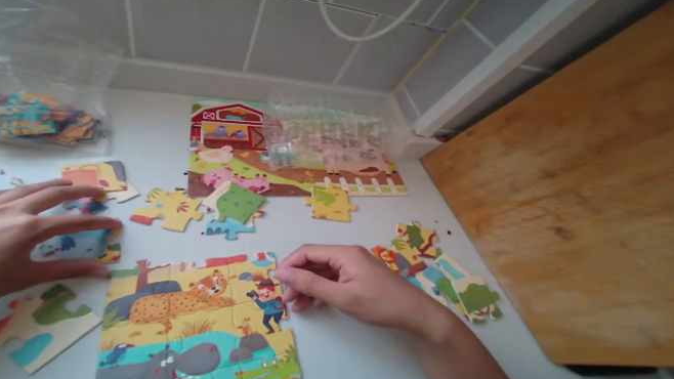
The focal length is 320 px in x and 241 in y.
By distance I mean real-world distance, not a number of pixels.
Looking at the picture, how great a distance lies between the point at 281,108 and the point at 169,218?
25.5 centimetres

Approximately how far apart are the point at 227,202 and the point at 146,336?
173mm

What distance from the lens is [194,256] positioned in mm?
324

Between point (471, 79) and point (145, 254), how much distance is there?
0.459 m

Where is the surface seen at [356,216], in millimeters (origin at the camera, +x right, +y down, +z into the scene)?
(24, 45, 433)

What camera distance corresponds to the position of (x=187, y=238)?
13.08 inches

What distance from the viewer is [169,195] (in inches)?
13.68

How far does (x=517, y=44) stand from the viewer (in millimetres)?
354

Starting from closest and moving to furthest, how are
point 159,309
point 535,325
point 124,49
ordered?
1. point 159,309
2. point 124,49
3. point 535,325

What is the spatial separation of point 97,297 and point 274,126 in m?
0.328

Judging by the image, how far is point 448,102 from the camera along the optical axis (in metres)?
0.440

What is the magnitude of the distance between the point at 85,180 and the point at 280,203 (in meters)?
0.217

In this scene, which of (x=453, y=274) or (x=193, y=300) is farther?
(x=453, y=274)

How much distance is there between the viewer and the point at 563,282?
0.398 meters

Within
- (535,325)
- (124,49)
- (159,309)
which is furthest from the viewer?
(535,325)

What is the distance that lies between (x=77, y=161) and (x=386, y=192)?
1.321 feet

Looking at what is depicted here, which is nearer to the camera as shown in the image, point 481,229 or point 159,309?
point 159,309

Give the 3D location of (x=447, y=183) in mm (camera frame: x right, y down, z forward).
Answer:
(166, -16, 516)

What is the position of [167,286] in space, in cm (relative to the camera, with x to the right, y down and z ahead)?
(-16.0, 11.9, 29.9)

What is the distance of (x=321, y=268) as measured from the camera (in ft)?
1.061

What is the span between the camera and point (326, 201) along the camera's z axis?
0.426m

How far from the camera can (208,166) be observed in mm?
390
